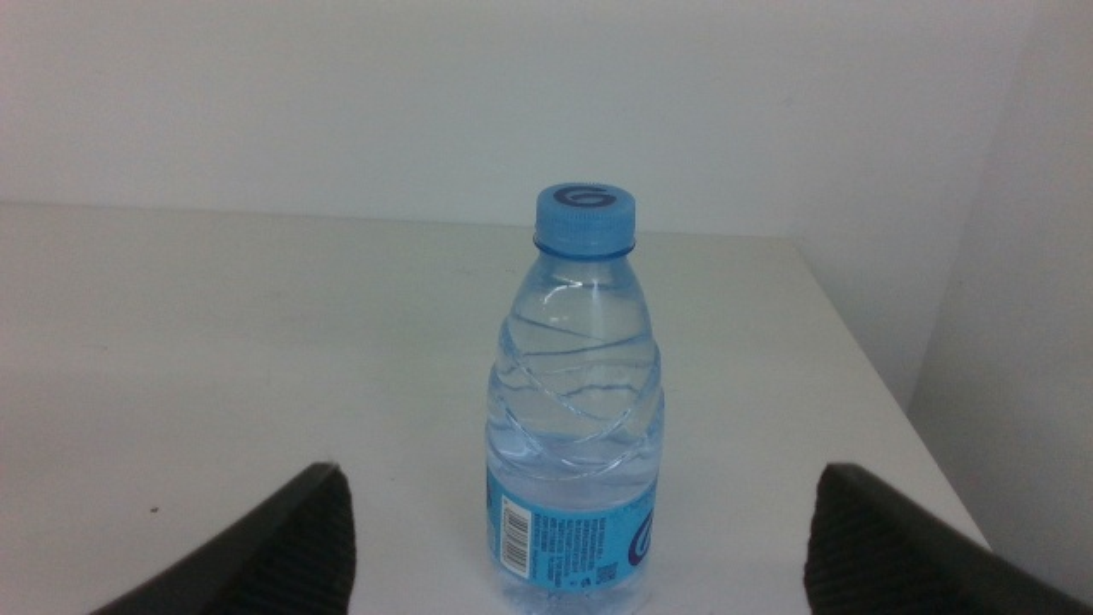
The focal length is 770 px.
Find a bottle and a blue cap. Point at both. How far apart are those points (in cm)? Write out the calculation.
Bottle: pixel (574, 424), depth ~ 24.6 cm
Blue cap: pixel (586, 210), depth ~ 23.1 cm
Difference across the image ~ 6.6 cm
Depth difference = 24.6 - 23.1 = 1.5 cm
Total distance = sqrt(difference across the image**2 + depth difference**2) = sqrt(6.6**2 + 1.5**2) = 6.8 cm
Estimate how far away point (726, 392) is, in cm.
43.9
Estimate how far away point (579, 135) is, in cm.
61.3
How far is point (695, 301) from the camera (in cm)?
53.9
